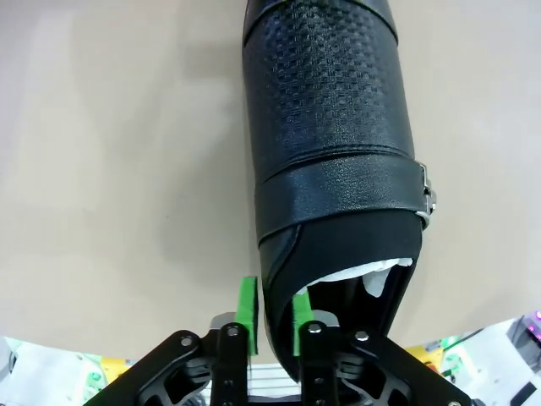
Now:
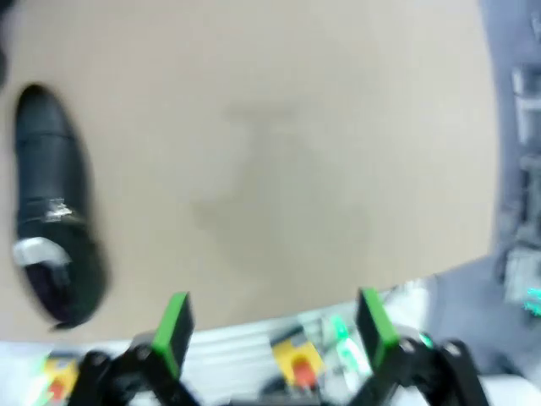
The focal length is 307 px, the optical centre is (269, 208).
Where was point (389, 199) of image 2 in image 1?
out of view
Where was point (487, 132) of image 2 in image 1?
out of view
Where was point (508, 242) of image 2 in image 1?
hidden
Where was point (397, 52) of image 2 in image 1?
out of view
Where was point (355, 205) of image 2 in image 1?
out of view
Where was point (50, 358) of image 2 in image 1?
hidden
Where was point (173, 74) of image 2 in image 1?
[505, 32]
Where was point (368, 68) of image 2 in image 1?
out of view
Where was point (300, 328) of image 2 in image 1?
hidden
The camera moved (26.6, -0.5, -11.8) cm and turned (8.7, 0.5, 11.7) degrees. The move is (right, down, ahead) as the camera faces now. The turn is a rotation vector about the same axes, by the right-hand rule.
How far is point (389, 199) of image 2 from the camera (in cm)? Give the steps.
Match in image 1: out of view, so can't triangulate
Depth by eye ≈ 38.7 cm
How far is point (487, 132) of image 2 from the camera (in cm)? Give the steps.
Match in image 1: out of view, so can't triangulate
Depth by eye ≈ 39.9 cm
